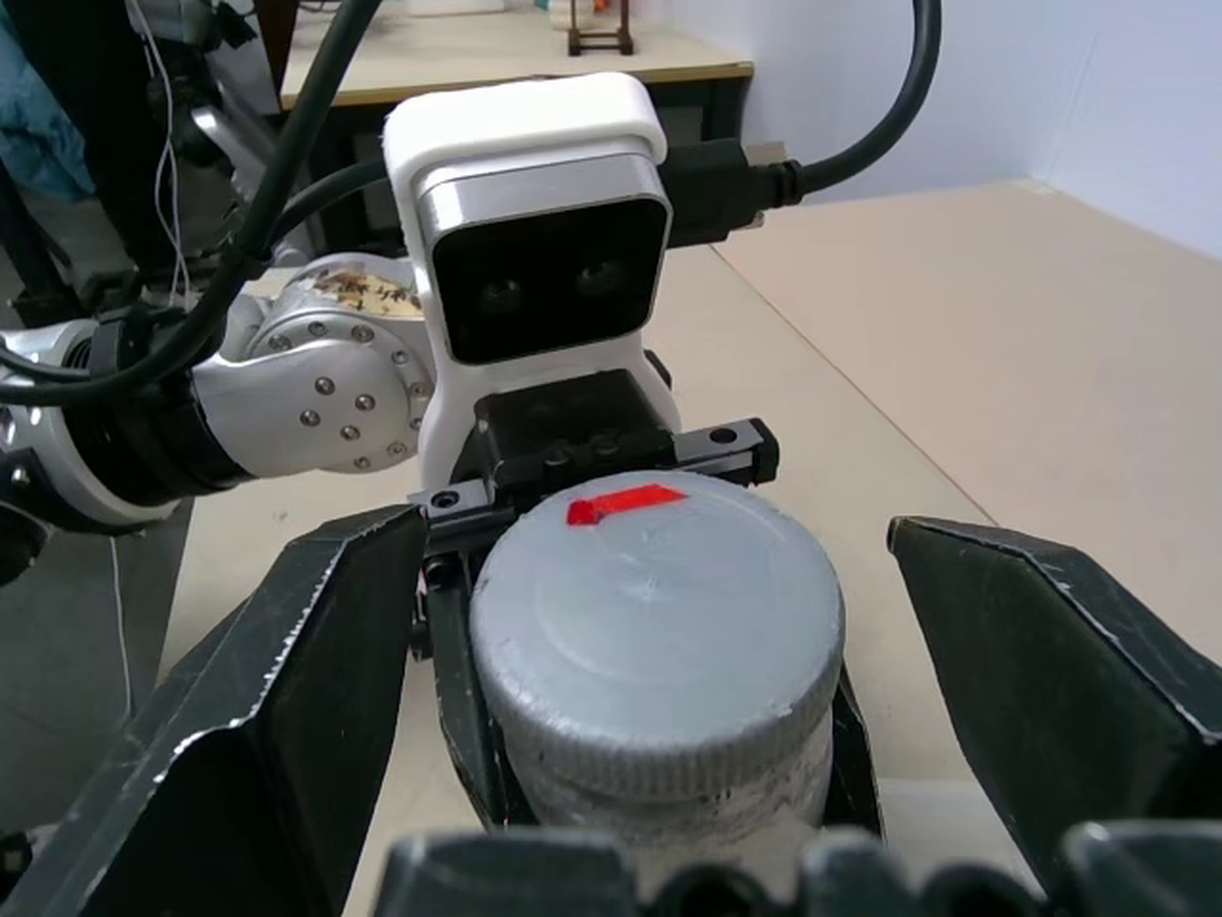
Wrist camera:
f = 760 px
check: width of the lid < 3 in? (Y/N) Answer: Y.
